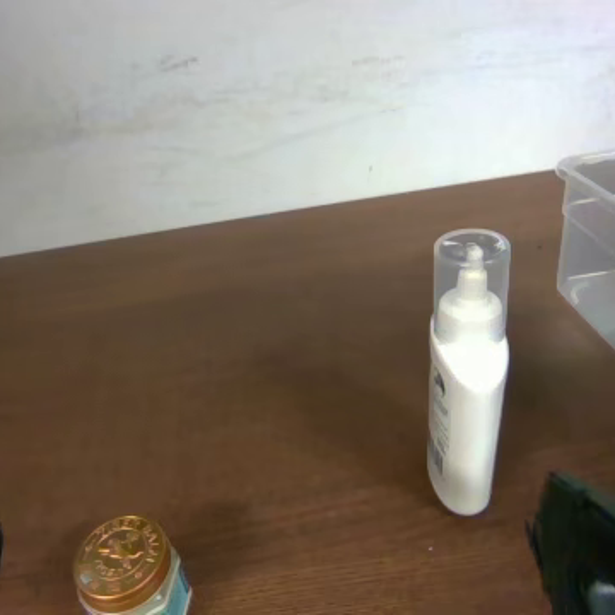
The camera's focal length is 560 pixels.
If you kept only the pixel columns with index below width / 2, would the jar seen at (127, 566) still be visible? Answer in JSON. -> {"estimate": "yes"}
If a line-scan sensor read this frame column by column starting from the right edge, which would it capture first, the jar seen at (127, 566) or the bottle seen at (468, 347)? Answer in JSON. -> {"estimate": "the bottle"}
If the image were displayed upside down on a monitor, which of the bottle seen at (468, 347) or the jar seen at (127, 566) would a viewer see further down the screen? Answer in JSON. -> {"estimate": "the bottle"}
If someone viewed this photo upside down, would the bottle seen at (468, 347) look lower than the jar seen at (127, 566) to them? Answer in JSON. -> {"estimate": "yes"}
